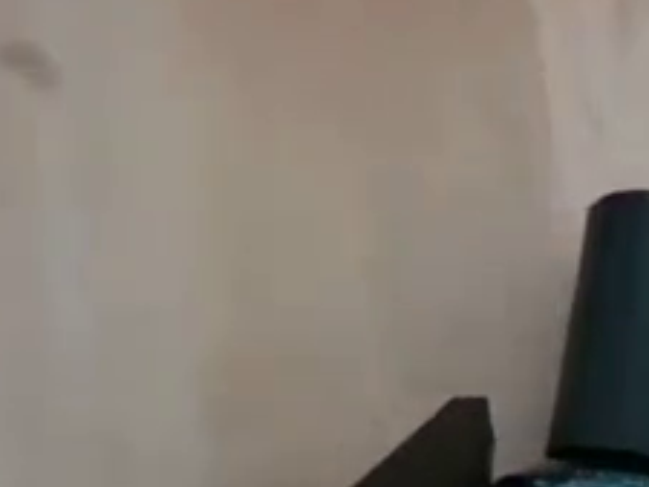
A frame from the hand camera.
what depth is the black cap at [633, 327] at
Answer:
About 8.9 centimetres.
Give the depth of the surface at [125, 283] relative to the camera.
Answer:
About 12.3 centimetres.
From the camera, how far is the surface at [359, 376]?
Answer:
About 11.5 centimetres.
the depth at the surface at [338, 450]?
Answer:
About 11.2 centimetres.
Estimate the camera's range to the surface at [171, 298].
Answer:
About 12.2 centimetres.
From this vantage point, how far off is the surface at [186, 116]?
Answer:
About 13.1 centimetres.
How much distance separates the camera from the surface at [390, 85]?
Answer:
About 13.0 centimetres.
